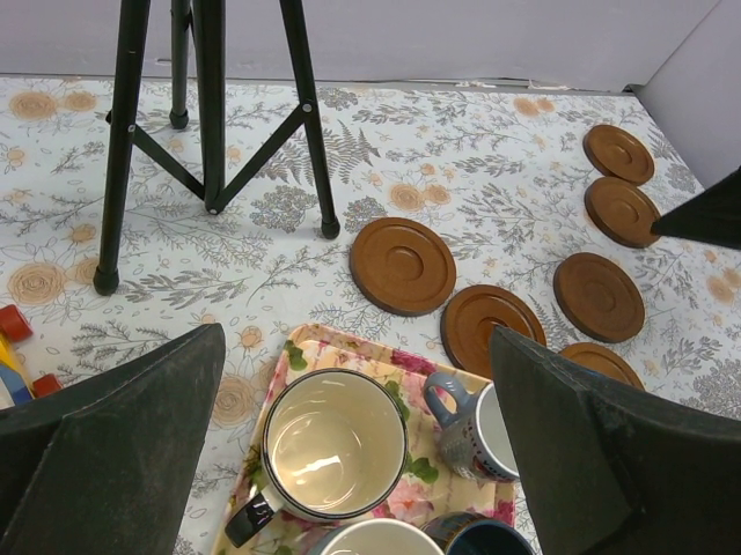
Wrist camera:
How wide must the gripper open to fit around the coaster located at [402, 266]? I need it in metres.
0.107 m
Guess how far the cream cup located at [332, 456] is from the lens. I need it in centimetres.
34.7 cm
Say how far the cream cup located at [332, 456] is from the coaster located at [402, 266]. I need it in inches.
7.7 in
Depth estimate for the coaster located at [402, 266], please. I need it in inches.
17.9 in
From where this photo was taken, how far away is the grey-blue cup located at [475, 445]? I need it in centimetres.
30.5 cm
